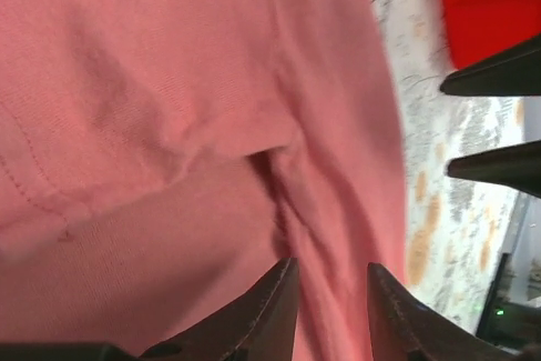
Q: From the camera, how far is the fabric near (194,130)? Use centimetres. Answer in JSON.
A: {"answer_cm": 13.2}
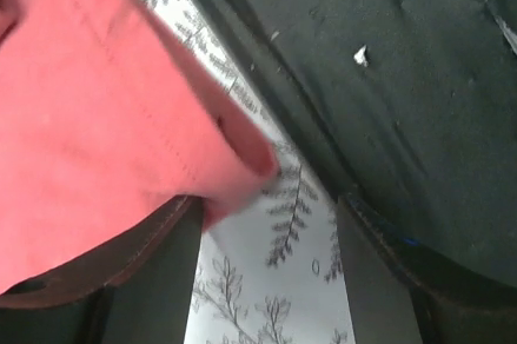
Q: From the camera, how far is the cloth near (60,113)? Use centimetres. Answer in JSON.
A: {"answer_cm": 14.5}
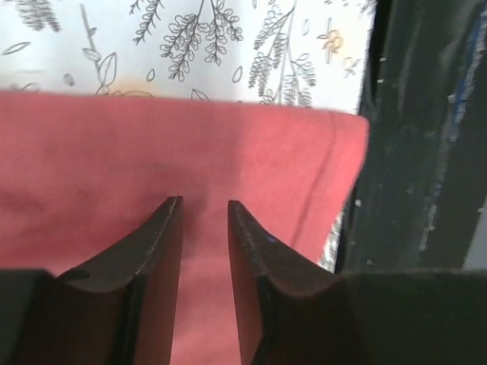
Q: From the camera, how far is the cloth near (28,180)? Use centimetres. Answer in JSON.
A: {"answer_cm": 13.1}
